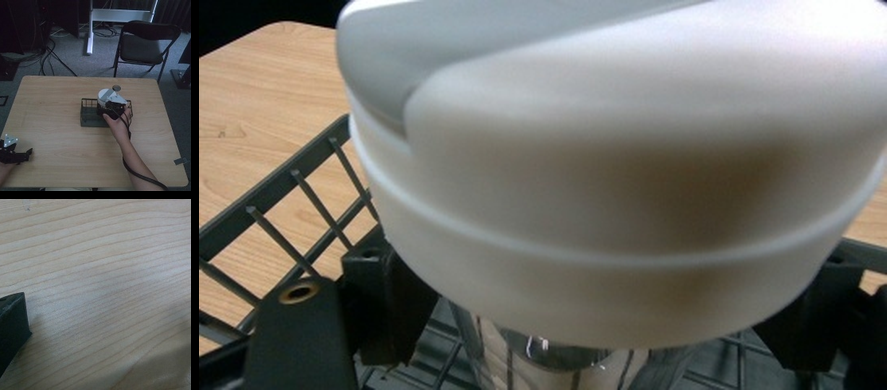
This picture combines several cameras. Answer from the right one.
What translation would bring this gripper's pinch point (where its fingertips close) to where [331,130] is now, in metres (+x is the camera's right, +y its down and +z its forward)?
(-0.095, -0.033, 0.031)

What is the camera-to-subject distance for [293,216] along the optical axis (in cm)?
24.0

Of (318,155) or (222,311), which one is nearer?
(318,155)

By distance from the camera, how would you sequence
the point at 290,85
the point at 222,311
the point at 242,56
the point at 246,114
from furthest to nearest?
the point at 242,56
the point at 290,85
the point at 246,114
the point at 222,311

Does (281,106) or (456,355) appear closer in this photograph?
(456,355)

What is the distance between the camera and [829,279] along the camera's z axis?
0.07m

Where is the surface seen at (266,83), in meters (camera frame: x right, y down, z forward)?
(-0.281, -0.113, 0.356)

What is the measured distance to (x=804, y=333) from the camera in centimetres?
6.9

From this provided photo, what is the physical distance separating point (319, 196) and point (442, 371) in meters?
0.17

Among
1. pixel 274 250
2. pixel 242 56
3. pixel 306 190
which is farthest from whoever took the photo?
pixel 242 56

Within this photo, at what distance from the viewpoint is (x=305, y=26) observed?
17.46 inches

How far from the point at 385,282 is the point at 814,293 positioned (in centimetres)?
8.3

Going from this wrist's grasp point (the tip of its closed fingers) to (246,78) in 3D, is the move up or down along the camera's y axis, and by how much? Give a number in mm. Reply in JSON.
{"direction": "up", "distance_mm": 126}

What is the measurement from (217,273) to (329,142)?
0.06 metres

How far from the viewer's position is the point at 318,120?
0.31 metres

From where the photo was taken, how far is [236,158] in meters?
0.28

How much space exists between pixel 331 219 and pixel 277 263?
10.1 centimetres

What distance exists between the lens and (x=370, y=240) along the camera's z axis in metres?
0.07

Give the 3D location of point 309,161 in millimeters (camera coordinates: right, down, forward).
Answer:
(-92, -13, 137)

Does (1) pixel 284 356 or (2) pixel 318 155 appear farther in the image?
(2) pixel 318 155

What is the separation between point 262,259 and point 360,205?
103 mm

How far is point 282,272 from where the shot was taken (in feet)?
0.70

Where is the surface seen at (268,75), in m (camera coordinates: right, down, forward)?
(-0.288, -0.125, 0.367)

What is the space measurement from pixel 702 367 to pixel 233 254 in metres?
0.28

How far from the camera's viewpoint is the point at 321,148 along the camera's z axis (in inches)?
5.56

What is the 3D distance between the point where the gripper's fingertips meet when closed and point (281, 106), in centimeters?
34.6

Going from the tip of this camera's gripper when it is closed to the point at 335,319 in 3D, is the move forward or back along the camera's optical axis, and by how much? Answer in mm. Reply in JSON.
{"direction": "back", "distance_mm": 55}
